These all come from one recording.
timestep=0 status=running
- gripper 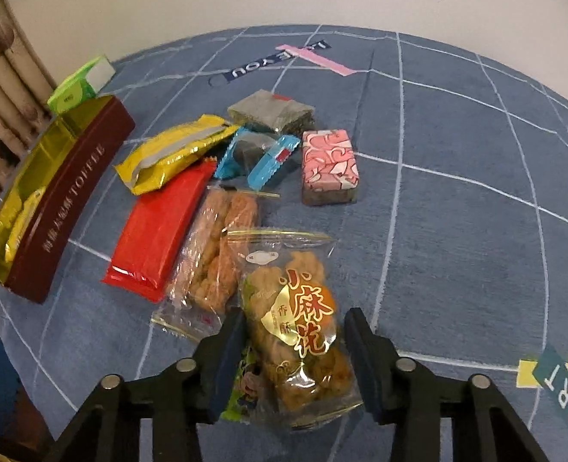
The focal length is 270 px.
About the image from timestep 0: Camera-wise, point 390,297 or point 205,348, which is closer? point 205,348
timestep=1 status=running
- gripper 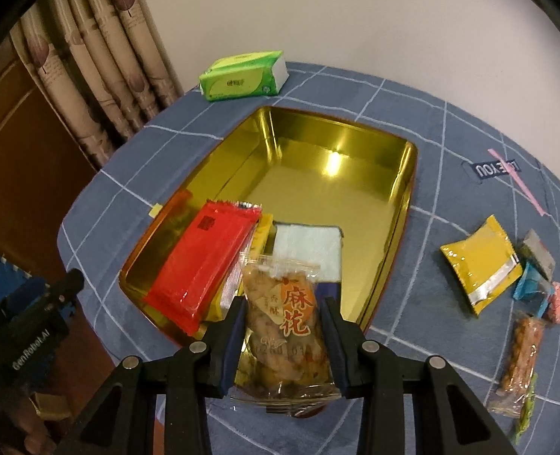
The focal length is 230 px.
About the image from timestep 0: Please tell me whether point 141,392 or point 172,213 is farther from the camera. point 172,213
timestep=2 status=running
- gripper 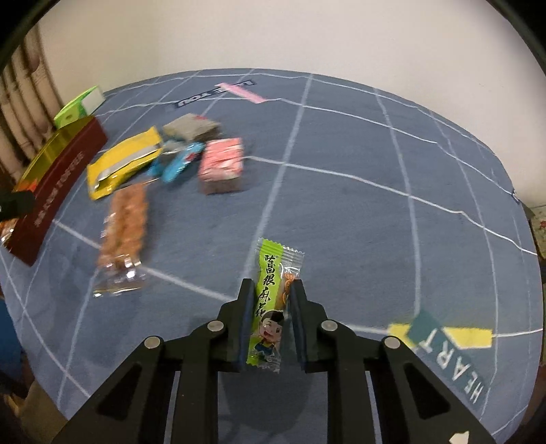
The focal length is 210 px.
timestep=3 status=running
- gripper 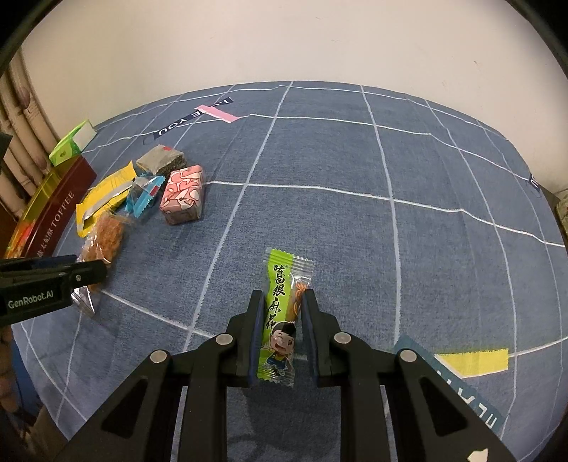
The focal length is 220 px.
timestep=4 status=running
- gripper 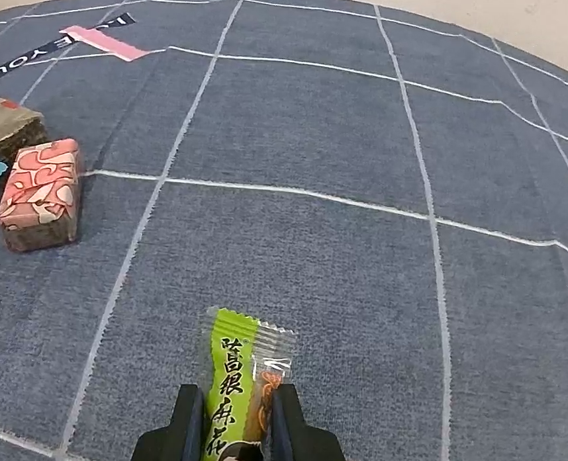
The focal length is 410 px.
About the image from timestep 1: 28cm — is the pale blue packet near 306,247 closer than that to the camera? yep
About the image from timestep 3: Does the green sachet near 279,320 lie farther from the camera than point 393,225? nope
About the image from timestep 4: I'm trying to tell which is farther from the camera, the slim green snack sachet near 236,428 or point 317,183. point 317,183
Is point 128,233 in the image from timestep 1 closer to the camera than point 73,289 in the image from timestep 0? nope
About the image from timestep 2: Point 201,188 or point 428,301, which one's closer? point 428,301
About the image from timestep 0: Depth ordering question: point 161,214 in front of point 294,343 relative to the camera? nope
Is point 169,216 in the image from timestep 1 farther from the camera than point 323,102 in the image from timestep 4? nope
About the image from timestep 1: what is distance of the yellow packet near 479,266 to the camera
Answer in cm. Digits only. 14.2
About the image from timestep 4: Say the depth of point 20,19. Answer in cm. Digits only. 33.6
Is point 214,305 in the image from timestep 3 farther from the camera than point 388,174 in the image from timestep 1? nope
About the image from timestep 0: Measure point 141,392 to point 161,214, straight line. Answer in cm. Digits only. 12.9
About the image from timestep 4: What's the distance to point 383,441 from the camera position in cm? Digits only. 11.5
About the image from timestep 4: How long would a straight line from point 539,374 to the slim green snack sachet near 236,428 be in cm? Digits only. 12.2
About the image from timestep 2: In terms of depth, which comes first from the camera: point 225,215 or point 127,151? point 225,215
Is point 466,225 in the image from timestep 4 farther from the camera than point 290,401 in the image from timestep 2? yep
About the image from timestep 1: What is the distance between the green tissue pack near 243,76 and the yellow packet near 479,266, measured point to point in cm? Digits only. 39.7
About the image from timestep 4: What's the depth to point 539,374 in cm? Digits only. 13.4
